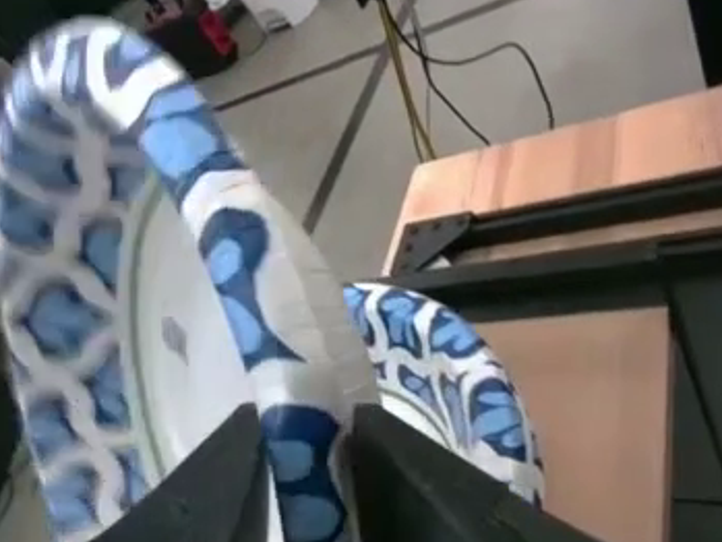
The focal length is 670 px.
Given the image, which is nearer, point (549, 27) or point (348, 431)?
point (348, 431)

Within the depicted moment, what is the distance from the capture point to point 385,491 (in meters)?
0.082

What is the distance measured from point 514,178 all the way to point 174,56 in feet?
12.238

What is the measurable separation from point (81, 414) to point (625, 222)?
0.402 meters

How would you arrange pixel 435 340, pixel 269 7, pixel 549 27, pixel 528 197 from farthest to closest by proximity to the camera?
pixel 269 7 → pixel 549 27 → pixel 528 197 → pixel 435 340

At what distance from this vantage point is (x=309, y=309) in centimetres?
9.2

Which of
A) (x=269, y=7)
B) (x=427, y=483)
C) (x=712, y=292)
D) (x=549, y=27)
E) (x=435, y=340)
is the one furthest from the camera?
(x=269, y=7)

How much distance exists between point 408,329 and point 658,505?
0.311 feet

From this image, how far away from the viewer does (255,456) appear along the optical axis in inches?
3.22

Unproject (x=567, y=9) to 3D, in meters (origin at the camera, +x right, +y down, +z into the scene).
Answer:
(0.658, -0.851, 2.379)

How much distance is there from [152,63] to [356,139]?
8.111 feet

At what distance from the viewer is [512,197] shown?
0.577 metres

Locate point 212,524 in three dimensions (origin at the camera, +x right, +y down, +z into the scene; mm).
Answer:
(-14, 25, 63)

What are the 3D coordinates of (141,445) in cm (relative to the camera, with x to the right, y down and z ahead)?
(-7.1, 5.7, 20.7)

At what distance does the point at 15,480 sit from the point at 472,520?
2476mm

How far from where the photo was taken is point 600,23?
2230 mm

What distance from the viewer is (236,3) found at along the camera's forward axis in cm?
390.7

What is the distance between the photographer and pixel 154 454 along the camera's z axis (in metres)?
0.204

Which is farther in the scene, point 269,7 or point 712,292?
point 269,7

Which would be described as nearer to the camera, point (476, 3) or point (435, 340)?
point (435, 340)

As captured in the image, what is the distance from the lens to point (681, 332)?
0.427 metres

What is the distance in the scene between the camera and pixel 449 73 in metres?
2.476

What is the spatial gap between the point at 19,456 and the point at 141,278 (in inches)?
95.77
